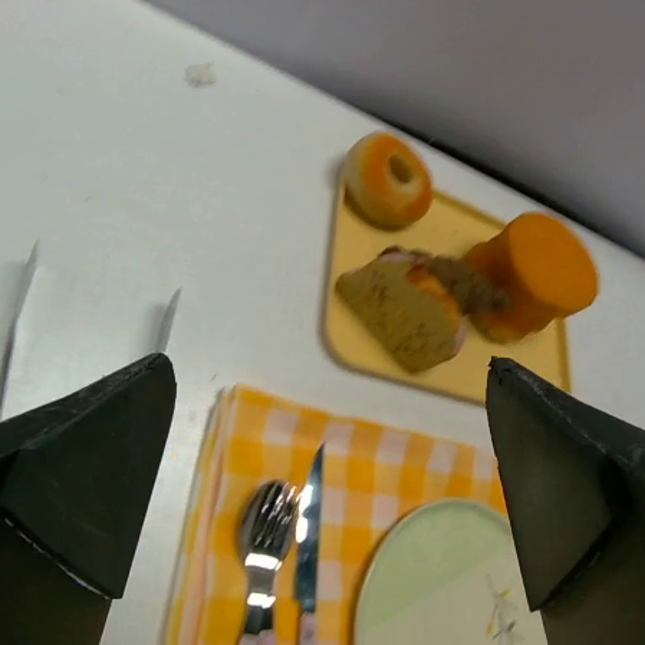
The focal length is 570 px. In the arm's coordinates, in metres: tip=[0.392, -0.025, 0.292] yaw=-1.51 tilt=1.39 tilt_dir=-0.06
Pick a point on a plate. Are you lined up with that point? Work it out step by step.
Plate: at (443, 579)
Going straight down, the gripper lands at: (111, 494)
Error right in the picture: about 0.264 m
Error up in the picture: about -0.044 m
Picture right, in the arm's axes = (cos(yaw), sin(yaw)) = (cos(-1.51), sin(-1.51)) = (0.061, -0.998)
Picture up, in the arm's axes = (-sin(yaw), cos(yaw)) = (0.998, 0.061)
Move = error right * picture right + error up * picture up = 0.264 * (0.061, -0.998) + (-0.044) * (0.998, 0.061) = (-0.028, -0.266) m
New position = tip + move = (0.392, -0.025) + (-0.028, -0.266) = (0.364, -0.291) m
Length of the move = sqrt((-0.028)^2 + (-0.266)^2) = 0.267 m
Lined up (within 0.02 m)? 0.267 >= 0.02, so no
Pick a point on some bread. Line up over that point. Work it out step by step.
Bread: at (385, 178)
Going straight down, the gripper lands at: (111, 494)
Error right in the picture: about 0.175 m
Error up in the picture: about 0.286 m
Picture right, in the arm's axes = (cos(yaw), sin(yaw)) = (cos(-1.51), sin(-1.51)) = (0.061, -0.998)
Picture up, in the arm's axes = (-sin(yaw), cos(yaw)) = (0.998, 0.061)
Move = error right * picture right + error up * picture up = 0.175 * (0.061, -0.998) + 0.286 * (0.998, 0.061) = (0.296, -0.157) m
New position = tip + move = (0.392, -0.025) + (0.296, -0.157) = (0.688, -0.182) m
Length of the move = sqrt(0.296^2 + (-0.157)^2) = 0.335 m
Lined up before the move (within 0.02 m)? 0.335 >= 0.02, so no
